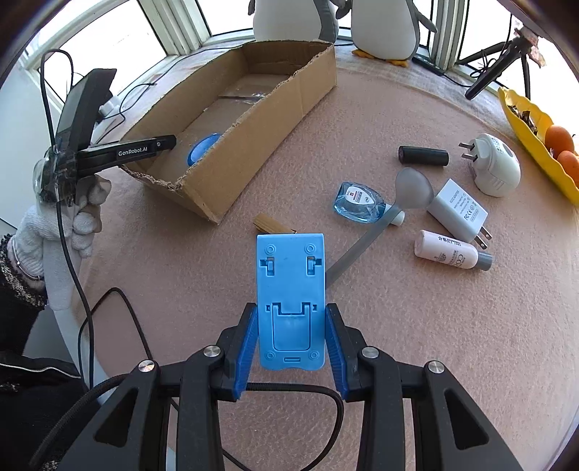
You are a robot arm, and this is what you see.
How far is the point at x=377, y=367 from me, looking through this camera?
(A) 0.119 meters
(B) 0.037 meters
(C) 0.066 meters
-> (C) 0.066 meters
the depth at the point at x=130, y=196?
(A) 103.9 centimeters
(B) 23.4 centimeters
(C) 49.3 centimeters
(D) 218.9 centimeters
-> (B) 23.4 centimeters
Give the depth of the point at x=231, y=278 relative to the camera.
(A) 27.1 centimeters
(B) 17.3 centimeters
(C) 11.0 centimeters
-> (B) 17.3 centimeters
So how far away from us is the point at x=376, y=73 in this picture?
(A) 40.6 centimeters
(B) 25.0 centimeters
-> (B) 25.0 centimeters
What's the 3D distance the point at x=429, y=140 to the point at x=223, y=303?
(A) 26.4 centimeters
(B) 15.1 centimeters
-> (A) 26.4 centimeters
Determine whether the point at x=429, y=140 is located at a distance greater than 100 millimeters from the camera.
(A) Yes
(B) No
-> (A) Yes
